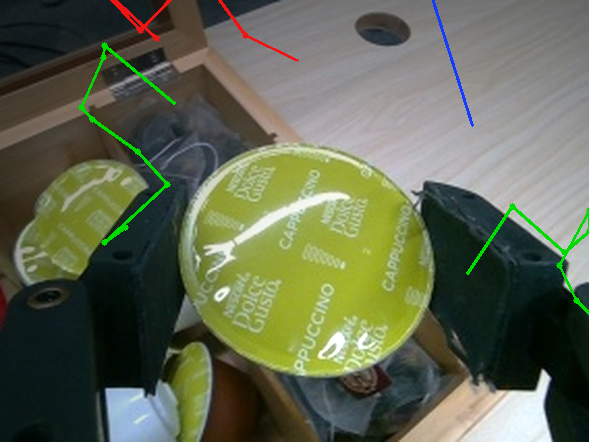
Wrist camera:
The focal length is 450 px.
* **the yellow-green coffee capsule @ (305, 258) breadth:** 46mm.
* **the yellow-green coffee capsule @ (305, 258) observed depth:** 80mm.
